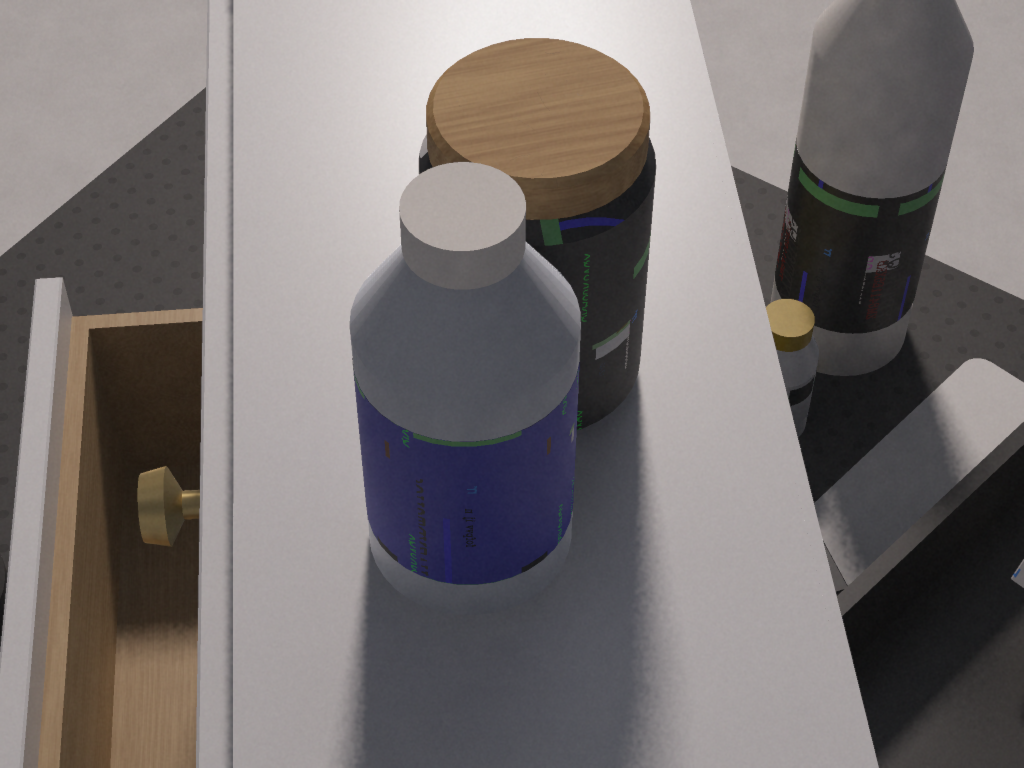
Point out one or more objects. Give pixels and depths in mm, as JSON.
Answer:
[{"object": "bottle", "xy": [467, 398], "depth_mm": 457}]

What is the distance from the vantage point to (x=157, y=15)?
2737mm

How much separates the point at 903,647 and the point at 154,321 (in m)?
0.463

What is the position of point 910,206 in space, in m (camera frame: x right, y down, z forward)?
(0.228, -0.102, 1.081)

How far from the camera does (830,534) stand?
1.107 meters

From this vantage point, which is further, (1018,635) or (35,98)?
(35,98)

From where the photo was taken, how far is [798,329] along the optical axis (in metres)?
1.090

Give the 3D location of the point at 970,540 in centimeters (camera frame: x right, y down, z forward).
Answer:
(26.4, 9.0, 108.8)

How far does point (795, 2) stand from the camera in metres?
2.760

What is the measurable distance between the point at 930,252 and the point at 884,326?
131.6 centimetres

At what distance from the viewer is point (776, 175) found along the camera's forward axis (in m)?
2.524

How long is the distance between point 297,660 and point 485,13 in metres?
0.283

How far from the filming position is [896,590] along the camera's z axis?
3.383 ft

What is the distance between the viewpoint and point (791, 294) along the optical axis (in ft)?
3.814

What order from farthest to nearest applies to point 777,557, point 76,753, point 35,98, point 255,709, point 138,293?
point 35,98 > point 138,293 > point 76,753 > point 777,557 > point 255,709

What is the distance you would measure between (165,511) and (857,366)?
2.101ft

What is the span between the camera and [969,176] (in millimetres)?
2523

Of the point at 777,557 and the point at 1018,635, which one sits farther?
the point at 1018,635
